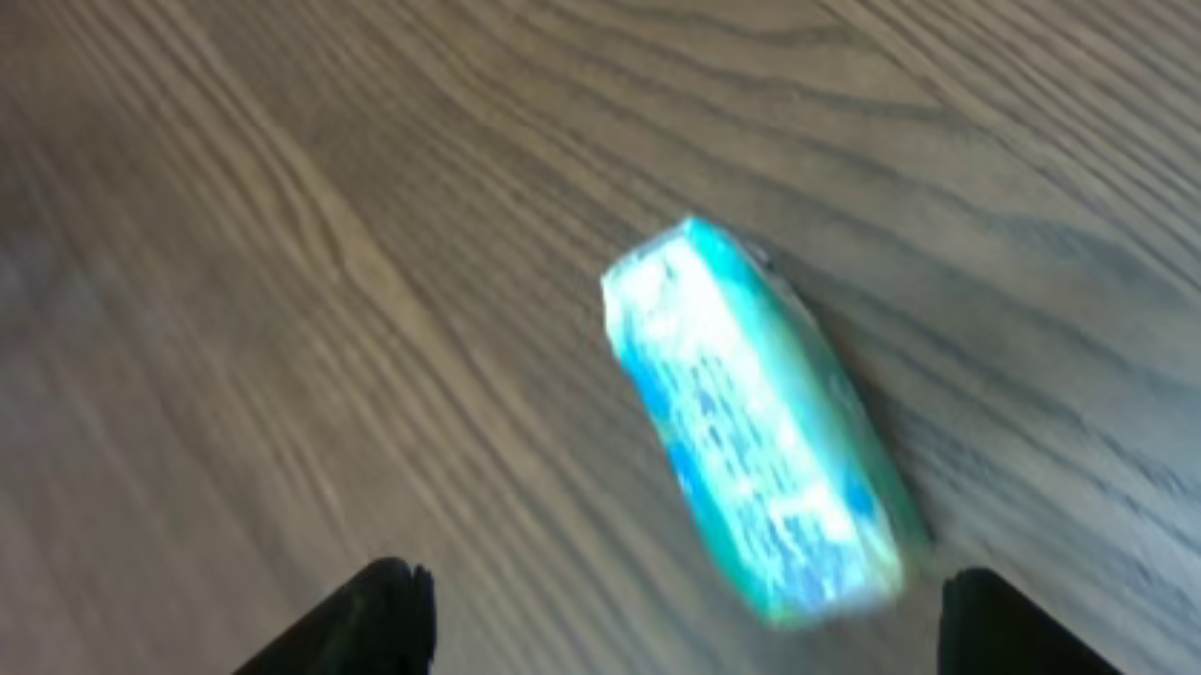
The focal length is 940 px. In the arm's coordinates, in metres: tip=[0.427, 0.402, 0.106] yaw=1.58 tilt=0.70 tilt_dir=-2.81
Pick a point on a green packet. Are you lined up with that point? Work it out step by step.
Green packet: at (800, 501)
Where the gripper would land, going straight down: (800, 569)
Gap right in the picture ≈ 0.000 m
Gap up in the picture ≈ 0.011 m
Picture right, in the arm's axes = (cos(yaw), sin(yaw)) = (cos(1.58), sin(1.58)) = (-0.009, 1.000)
Picture up, in the arm's axes = (-sin(yaw), cos(yaw)) = (-1.000, -0.009)
Move = gap right * picture right + gap up * picture up = 0.000 * (-0.009, 1.000) + 0.011 * (-1.000, -0.009) = (-0.011, 0.000) m
New position = tip + move = (0.427, 0.402) + (-0.011, 0.000) = (0.416, 0.402) m
Length of the move = sqrt((-0.011)^2 + 0.000^2) = 0.011 m
Lined up (within 0.02 m)? 0.011 < 0.02, so yes
